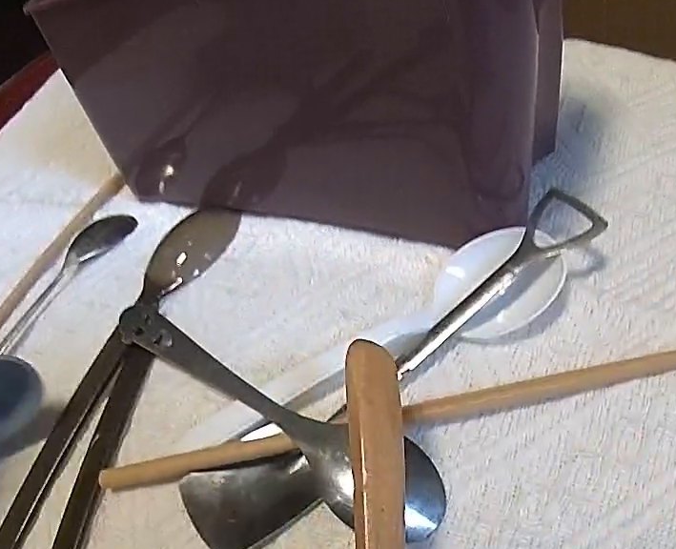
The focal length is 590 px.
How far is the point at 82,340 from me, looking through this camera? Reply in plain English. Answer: The camera depth at the point at 82,340 is 8.6 inches.
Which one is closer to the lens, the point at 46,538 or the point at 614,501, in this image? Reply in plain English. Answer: In the depth comparison of the point at 46,538 and the point at 614,501, the closer one is the point at 614,501.
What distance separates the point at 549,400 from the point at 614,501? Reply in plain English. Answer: The Euclidean distance from the point at 549,400 to the point at 614,501 measures 1.4 inches.
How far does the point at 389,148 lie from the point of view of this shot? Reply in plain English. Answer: Relative to the camera, the point at 389,148 sits at a depth of 7.0 inches.
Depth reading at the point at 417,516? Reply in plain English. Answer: The point at 417,516 appears at a camera distance of 5.6 inches.
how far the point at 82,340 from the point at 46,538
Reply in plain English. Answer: The estimated distance from the point at 46,538 to the point at 82,340 is 3.2 inches.
